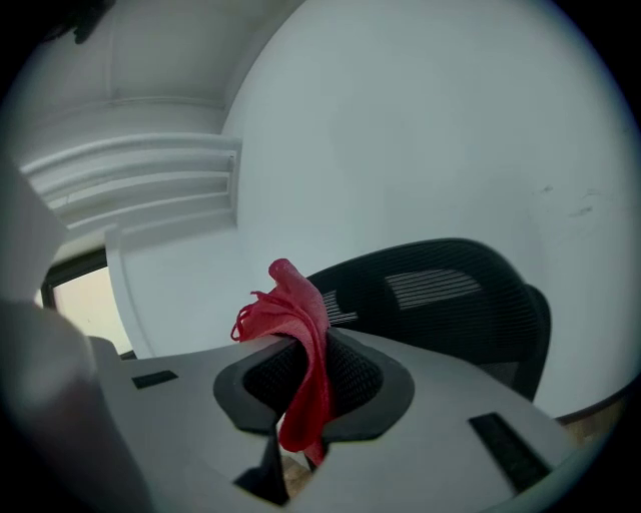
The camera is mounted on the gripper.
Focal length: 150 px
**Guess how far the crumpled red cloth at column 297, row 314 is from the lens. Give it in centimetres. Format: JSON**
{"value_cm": 10.8}

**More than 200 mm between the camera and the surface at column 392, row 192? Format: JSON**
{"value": true}

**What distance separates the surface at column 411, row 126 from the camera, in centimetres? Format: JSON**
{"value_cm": 29.0}

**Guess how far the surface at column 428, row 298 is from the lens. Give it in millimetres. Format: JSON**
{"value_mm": 133}

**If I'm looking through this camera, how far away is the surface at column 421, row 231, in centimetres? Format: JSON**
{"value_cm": 35.9}

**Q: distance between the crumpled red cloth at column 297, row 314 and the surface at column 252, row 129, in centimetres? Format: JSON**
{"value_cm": 109.4}

